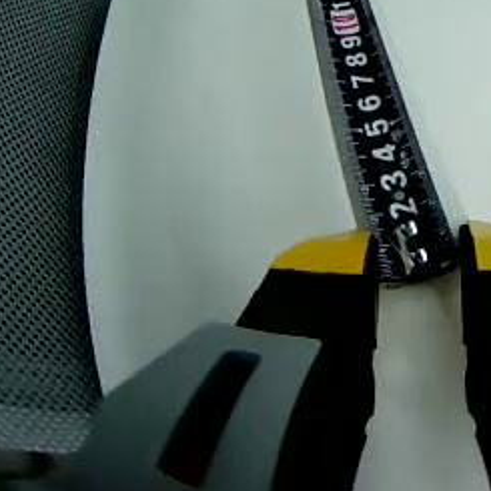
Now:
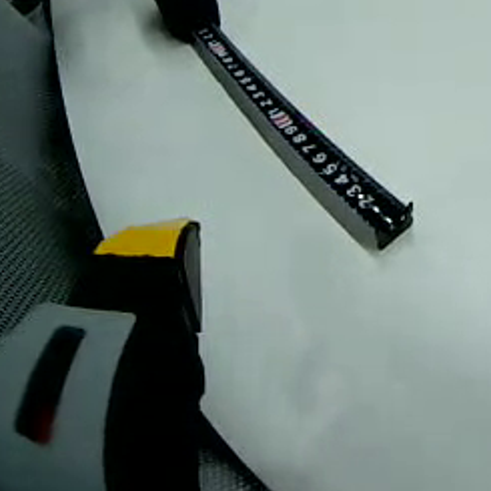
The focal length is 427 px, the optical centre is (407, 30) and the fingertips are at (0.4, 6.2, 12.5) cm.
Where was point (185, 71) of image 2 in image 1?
out of view
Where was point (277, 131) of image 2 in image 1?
[330, 37]
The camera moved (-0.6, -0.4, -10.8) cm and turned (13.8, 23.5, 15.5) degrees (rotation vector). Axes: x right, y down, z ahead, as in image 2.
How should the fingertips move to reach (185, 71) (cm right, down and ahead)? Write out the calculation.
Same point in image 1: out of view, so can't triangulate
Estimated depth ≈ 30.2 cm
Right of the camera ≈ -17.4 cm
Down from the camera ≈ 3.2 cm
From the fingertips = (right, down, depth) - fingertips = (-17.4, 3.2, 30.2) - (0.4, 6.2, 12.5) = (-17.8, -3.0, 17.7) cm
Would the fingertips close on that exact spot? no
